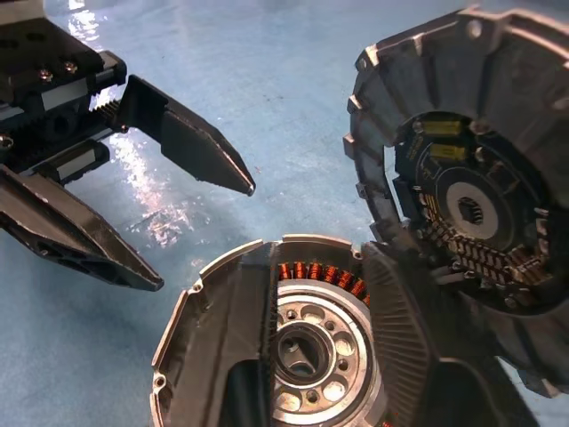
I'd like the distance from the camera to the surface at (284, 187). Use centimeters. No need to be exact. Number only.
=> 20
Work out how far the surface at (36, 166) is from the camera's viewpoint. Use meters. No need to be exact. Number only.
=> 0.14
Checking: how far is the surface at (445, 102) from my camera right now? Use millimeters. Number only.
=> 71
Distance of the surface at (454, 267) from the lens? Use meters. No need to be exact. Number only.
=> 0.10
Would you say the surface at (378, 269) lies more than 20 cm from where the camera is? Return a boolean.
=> false
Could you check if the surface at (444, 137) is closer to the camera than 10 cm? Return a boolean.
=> true
